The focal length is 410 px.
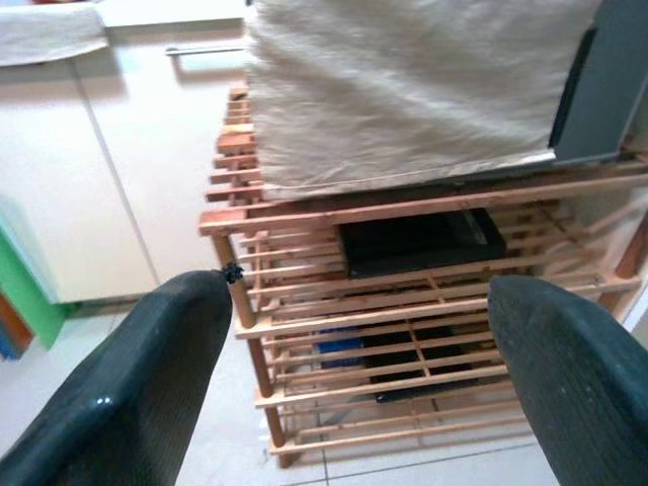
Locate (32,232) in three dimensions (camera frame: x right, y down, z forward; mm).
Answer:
(-680, -22, 947)

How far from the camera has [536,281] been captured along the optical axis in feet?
0.29

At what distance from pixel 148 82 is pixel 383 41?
609 millimetres

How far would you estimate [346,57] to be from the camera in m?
0.37

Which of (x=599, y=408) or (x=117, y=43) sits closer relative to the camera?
(x=599, y=408)

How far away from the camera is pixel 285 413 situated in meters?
0.84

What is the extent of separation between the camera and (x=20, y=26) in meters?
0.69

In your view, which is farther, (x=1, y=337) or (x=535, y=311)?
(x=1, y=337)

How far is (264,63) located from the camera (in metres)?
0.37

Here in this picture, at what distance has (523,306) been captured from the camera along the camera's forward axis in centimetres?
8.4

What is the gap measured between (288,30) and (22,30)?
61.6 centimetres

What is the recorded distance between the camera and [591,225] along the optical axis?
0.64m

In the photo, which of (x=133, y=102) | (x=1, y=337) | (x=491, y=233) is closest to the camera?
(x=491, y=233)

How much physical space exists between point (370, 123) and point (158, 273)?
2.868 feet

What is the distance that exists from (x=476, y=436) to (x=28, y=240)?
1099mm

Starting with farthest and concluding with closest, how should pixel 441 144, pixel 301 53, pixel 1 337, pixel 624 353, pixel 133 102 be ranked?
pixel 1 337, pixel 133 102, pixel 441 144, pixel 301 53, pixel 624 353

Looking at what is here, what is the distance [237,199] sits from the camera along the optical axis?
0.48 meters

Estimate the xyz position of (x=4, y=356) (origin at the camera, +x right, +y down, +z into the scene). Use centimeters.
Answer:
(-82.9, 29.6, 105.4)

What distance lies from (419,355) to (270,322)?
305 mm

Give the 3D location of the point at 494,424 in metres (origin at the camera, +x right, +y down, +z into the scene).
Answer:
(0.361, 0.396, 0.888)

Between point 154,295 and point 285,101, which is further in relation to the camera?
point 285,101

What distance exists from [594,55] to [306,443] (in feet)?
2.68

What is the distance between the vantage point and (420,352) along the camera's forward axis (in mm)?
782
